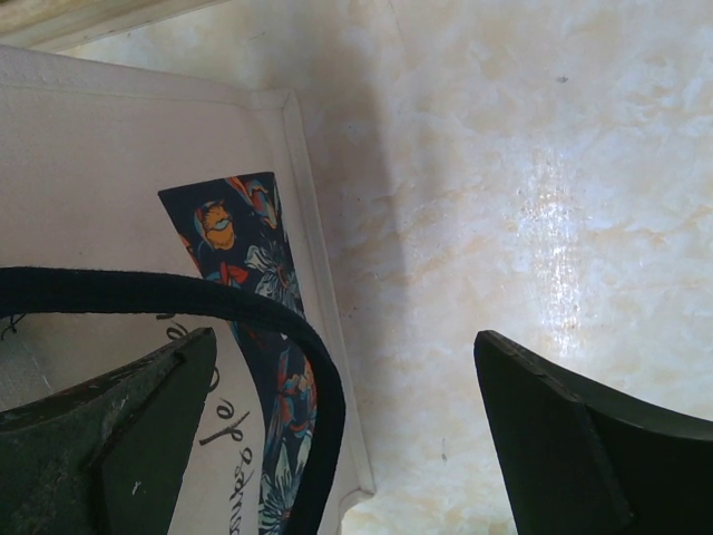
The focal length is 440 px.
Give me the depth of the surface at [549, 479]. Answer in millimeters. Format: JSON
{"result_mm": 94}
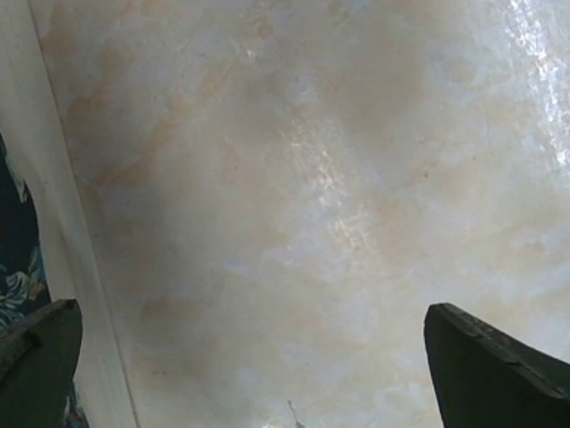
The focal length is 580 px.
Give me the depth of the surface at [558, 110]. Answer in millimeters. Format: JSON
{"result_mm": 214}
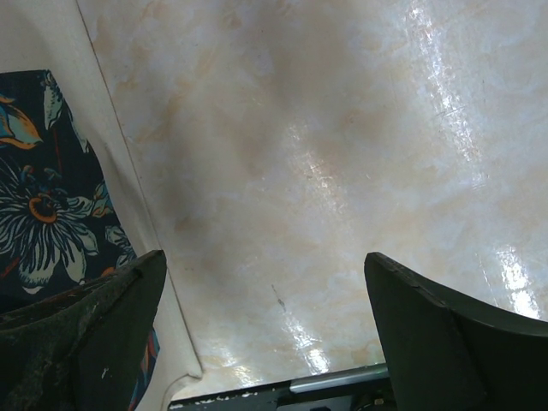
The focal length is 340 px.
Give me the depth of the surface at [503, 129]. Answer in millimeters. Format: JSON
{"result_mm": 176}
